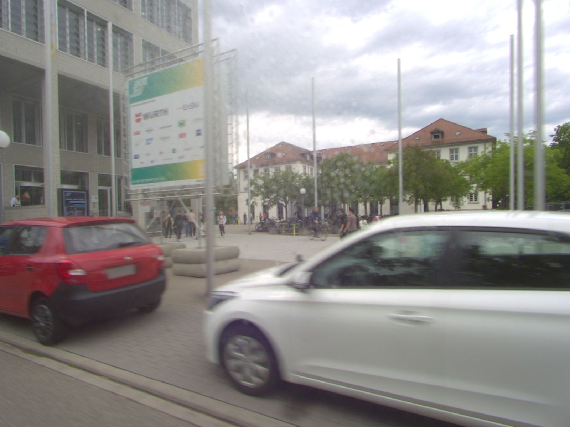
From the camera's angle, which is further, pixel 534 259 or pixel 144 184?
pixel 144 184

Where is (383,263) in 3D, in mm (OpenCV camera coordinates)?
(1056, 515, 3737)

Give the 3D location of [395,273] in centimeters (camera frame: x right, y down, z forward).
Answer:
(116, 60, 366)

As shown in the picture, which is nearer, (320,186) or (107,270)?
(107,270)

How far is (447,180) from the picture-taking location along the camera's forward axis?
22.8 meters

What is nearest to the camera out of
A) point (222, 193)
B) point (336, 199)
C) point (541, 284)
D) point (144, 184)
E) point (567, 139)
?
point (541, 284)

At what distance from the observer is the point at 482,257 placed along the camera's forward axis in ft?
7.45

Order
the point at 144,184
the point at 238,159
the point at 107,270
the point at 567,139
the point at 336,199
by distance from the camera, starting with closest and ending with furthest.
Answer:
the point at 107,270, the point at 238,159, the point at 144,184, the point at 336,199, the point at 567,139

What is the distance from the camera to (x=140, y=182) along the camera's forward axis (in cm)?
973

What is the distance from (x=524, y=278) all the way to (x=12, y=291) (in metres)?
5.89

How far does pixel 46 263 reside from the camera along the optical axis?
4.20 metres

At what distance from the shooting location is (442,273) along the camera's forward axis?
3.45m

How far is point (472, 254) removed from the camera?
2.29 m

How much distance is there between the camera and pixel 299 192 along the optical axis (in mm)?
29300

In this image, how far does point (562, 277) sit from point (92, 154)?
29032 millimetres

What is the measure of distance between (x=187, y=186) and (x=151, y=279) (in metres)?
5.15

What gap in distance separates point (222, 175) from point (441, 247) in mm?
6677

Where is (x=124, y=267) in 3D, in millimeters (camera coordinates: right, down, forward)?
(-2113, 689, 4595)

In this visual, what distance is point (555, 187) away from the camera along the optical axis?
2189 cm

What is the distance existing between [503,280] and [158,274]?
4253 millimetres

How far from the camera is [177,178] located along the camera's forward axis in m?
9.03

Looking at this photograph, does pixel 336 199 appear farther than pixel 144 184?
Yes

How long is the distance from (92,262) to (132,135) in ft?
21.4
